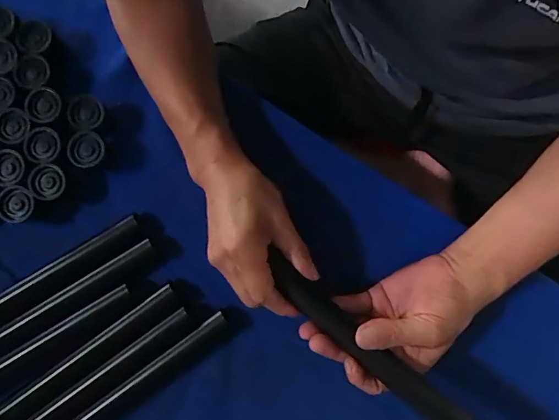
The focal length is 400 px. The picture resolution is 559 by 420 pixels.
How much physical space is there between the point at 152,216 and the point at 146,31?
0.172 meters

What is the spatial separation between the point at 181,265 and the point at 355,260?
0.558 feet

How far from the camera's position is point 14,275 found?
1.245 ft

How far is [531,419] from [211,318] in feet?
1.045

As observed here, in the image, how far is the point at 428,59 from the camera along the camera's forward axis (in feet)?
1.234

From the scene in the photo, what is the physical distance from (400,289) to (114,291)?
0.883ft

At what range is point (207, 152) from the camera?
1.145 ft

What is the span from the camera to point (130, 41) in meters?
0.372

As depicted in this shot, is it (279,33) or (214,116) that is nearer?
(214,116)

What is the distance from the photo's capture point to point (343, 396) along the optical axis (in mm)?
390

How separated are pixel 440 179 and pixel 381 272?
20.9cm

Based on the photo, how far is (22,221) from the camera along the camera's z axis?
0.367m

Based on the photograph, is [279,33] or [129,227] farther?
[279,33]

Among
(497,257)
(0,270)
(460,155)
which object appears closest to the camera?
(497,257)

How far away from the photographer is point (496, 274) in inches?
13.41

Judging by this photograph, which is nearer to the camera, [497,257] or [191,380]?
[497,257]

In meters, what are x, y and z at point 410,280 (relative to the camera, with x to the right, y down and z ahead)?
(0.121, 0.065, 0.373)

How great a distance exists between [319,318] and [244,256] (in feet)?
0.301

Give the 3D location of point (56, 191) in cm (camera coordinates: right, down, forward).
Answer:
(-21.1, -1.7, 38.2)

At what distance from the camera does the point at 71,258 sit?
15.08 inches

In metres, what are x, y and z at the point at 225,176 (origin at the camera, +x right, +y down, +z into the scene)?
(-0.046, -0.029, 0.343)

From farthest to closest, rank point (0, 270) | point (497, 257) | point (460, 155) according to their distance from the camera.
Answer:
point (460, 155) > point (0, 270) > point (497, 257)

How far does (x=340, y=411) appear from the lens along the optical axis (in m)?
0.388
